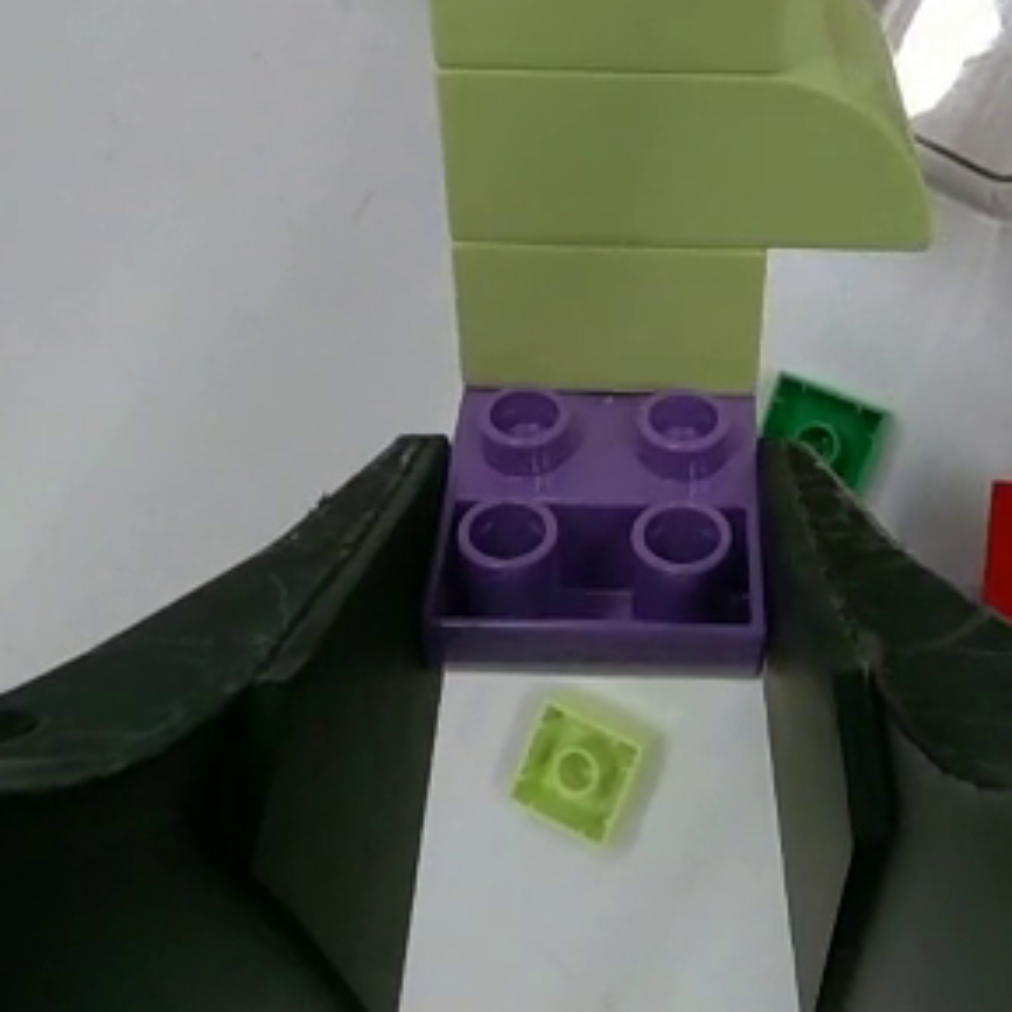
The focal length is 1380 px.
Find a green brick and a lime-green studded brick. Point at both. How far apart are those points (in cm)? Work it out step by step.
Green brick: at (597, 316), depth ≈ 14.2 cm
Lime-green studded brick: at (793, 155), depth ≈ 12.9 cm
Offset in the image plane ≈ 2.4 cm
Depth offset = 14.2 - 12.9 = 1.3 cm
Distance = √(offset in the image plane² + depth offset²) = √(2.4² + 1.3²) = 2.7 cm
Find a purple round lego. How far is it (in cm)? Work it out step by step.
Pixel: (684, 541)
Opposite edges: (682, 506), (682, 618)
Span in the image = 618 - 506 = 112 px
Real span ≈ 1.1 cm
Depth = focal length × real span / span in the image = 1380 × 1.1 / 112 = 13.6 cm
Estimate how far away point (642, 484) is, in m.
0.14
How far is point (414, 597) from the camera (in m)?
0.13
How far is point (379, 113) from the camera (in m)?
0.44
